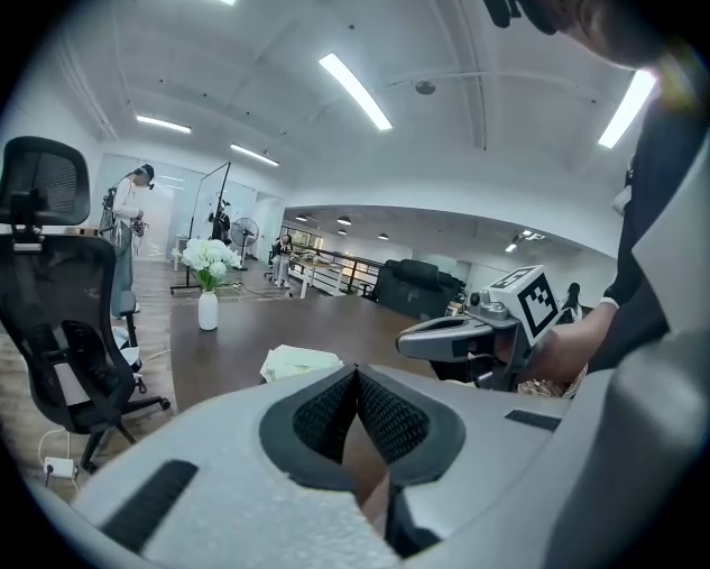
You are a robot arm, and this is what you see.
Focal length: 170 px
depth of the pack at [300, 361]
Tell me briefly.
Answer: Approximately 0.36 m.
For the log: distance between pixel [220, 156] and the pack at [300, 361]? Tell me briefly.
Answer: Close to 5.65 m.
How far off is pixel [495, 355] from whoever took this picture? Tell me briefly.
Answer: Estimated at 0.15 m.
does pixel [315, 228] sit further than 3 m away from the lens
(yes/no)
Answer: Yes
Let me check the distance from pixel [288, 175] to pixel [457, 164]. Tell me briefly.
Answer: About 4.67 m apart.
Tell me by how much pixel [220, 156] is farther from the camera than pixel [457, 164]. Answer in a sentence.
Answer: It's 0.84 m deeper.
